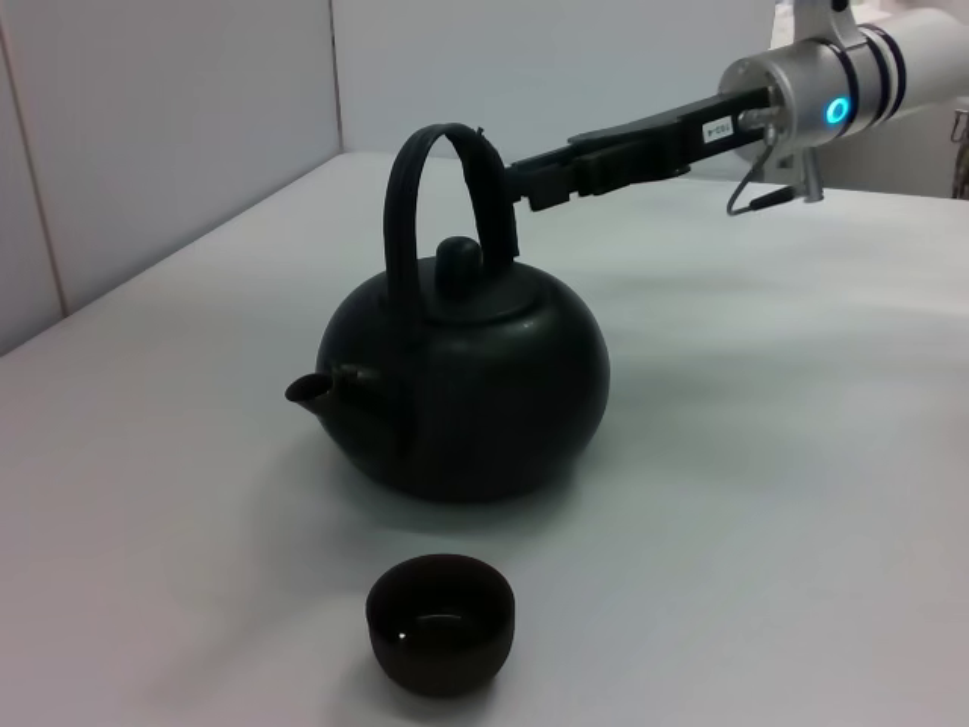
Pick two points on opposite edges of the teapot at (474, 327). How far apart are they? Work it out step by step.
True span ≈ 11.7 cm
Opposite edges: (370, 278), (608, 390)
Apparent span = √((608 − 370)² + (390 − 278)²) = 263 px
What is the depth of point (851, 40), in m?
0.436
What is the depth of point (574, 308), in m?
0.404
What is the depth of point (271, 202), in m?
0.790
